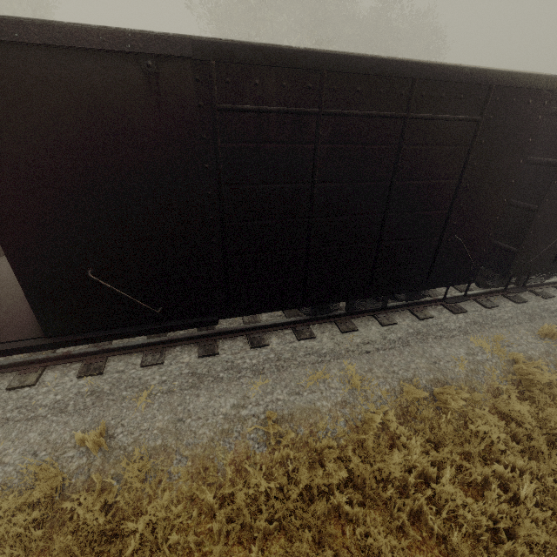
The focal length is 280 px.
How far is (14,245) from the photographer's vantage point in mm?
3350

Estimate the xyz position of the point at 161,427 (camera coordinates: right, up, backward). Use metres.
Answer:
(-1.83, -2.34, -4.36)

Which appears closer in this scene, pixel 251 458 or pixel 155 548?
pixel 155 548

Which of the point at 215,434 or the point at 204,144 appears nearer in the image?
the point at 204,144

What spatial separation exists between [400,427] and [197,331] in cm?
431

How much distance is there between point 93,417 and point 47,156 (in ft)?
12.7

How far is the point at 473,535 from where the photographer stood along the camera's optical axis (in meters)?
3.70

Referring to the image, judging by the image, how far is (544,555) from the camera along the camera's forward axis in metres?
3.33

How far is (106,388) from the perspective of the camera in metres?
4.83

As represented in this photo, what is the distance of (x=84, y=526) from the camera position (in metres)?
3.35

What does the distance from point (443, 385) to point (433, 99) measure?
194 inches

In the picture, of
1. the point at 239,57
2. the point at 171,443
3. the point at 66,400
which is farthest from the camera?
the point at 66,400

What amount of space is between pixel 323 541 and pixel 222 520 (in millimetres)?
1304

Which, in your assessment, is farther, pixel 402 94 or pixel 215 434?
pixel 215 434

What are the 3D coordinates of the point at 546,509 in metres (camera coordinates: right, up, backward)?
(3.70, -3.19, -3.84)

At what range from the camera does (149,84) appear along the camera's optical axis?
2982mm

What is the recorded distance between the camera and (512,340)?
6.42 metres

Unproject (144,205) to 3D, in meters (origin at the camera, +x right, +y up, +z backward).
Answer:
(-1.70, 0.92, -3.53)

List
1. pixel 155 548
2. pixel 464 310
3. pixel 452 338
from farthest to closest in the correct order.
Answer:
pixel 464 310
pixel 452 338
pixel 155 548

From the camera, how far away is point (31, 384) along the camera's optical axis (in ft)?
15.6

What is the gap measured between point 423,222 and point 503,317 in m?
4.26

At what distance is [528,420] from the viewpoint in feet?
15.9

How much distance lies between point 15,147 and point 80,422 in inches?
156
